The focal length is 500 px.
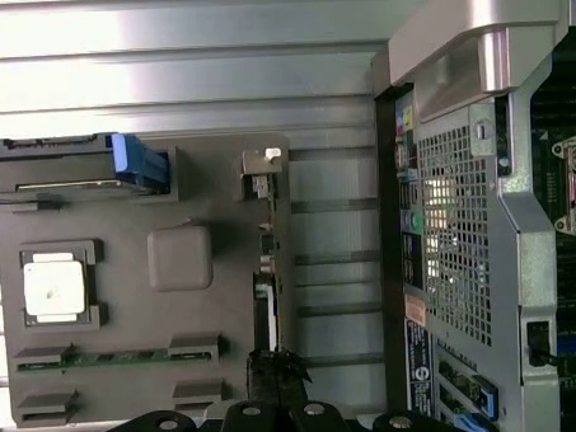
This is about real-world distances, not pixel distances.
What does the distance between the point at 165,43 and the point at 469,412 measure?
1.046 ft

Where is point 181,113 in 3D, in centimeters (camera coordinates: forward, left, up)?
(37.2, 8.1, 7.7)

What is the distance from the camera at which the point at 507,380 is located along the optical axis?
236 millimetres

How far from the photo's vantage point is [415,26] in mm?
285

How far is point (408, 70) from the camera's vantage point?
0.30m

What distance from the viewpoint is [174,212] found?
0.37m

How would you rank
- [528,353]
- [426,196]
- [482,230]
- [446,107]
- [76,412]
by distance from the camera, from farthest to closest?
[76,412]
[426,196]
[446,107]
[482,230]
[528,353]

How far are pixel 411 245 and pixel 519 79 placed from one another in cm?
15.3

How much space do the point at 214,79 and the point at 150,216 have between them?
0.11 metres

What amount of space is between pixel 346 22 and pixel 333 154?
0.10 metres

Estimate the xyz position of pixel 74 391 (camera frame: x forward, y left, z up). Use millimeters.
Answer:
(358, 159, -131)

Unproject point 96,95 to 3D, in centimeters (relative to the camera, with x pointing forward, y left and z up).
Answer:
(36.6, 14.4, 9.0)

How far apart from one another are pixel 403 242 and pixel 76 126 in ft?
0.84

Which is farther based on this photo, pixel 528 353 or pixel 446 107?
pixel 446 107

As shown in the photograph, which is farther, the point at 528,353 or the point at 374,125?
the point at 374,125

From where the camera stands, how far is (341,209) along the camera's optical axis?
386 mm

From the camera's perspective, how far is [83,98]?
1.199 feet

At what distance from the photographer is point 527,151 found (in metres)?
0.24

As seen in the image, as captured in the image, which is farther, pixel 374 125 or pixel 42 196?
pixel 374 125

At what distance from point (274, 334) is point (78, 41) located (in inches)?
10.21

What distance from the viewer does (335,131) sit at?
0.38 m

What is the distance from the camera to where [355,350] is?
1.274ft

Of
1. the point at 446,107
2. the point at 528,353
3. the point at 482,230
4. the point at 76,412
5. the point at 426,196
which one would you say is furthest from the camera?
the point at 76,412
